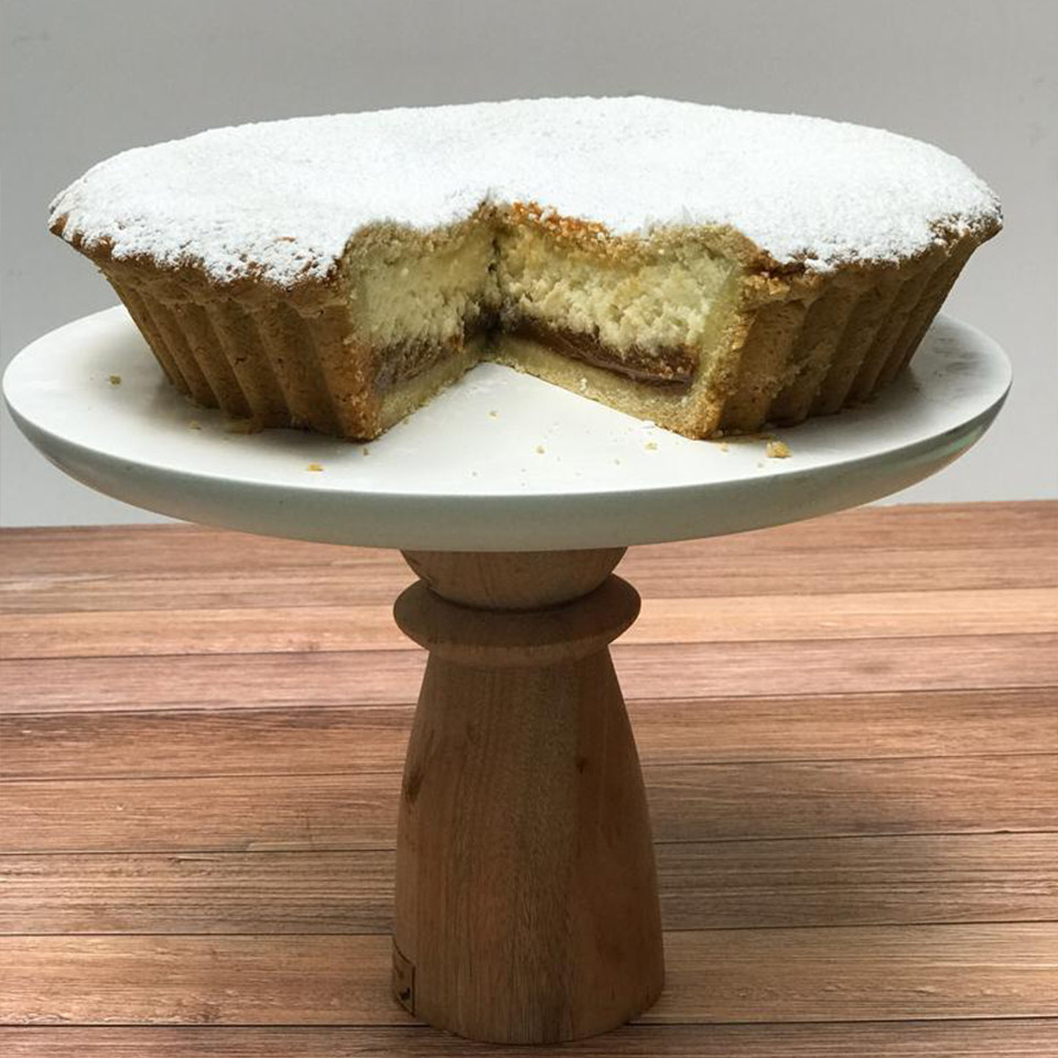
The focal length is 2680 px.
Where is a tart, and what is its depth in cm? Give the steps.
Position in the image: (533, 256)
Edges: (71, 243), (996, 229)
Apparent span = sqrt((996 - 71)**2 + (243 - 229)**2) = 925 px
Actual span ~ 24.0 cm
Distance from the camera = focal length * actual span / apparent span = 2680 * 24.0 / 925 = 69.5 cm
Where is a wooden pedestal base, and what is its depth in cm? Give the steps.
Position in the image: (522, 803)
Edges: (513, 556), (532, 1042)
Apparent span = sqrt((532 - 513)**2 + (1042 - 556)**2) = 486 px
Actual span ~ 13.3 cm
Distance from the camera = focal length * actual span / apparent span = 2680 * 13.3 / 486 = 73.3 cm
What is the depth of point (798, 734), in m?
0.908
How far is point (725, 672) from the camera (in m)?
0.958
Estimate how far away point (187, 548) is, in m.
1.101
